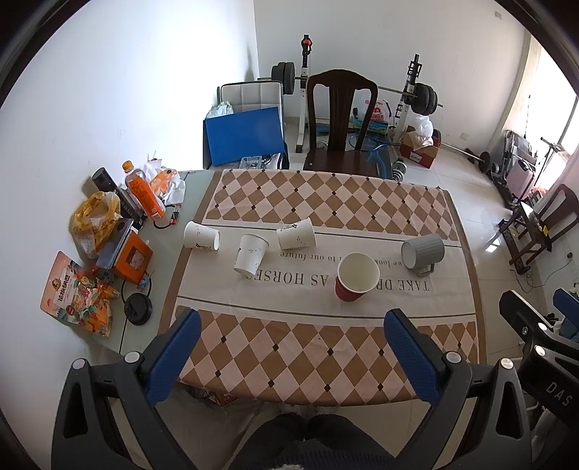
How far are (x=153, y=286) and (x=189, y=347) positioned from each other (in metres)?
0.56

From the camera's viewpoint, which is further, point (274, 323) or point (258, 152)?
point (258, 152)

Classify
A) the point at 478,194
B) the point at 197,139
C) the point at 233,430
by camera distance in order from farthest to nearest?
the point at 478,194 → the point at 197,139 → the point at 233,430

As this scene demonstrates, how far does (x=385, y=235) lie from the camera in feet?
2.01

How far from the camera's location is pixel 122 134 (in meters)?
0.51

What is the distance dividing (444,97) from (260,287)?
2.75m

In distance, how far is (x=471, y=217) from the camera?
159.4 centimetres

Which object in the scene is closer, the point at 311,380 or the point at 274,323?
the point at 311,380

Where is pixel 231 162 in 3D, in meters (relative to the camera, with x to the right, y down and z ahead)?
(-0.351, -0.486, 1.226)

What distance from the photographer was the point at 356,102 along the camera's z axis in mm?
1833

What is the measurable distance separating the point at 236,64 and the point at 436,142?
2042 millimetres

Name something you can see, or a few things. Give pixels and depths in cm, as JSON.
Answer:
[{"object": "red paper cup", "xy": [355, 277], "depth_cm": 47.2}, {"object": "dark wooden chair", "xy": [340, 123], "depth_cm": 121.5}, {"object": "grey ribbed mug", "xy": [422, 251], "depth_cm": 49.5}, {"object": "checkered cloth", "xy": [326, 347], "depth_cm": 45.8}, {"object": "orange bottle", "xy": [143, 192], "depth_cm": 54.4}]

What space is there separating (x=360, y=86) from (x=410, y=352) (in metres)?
1.40

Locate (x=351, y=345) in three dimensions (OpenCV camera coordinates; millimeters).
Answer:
(140, 230, 459)

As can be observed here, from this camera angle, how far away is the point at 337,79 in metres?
1.01

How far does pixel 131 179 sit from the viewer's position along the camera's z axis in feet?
1.63

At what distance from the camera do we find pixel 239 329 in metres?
0.48

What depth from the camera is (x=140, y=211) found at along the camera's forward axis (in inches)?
25.34
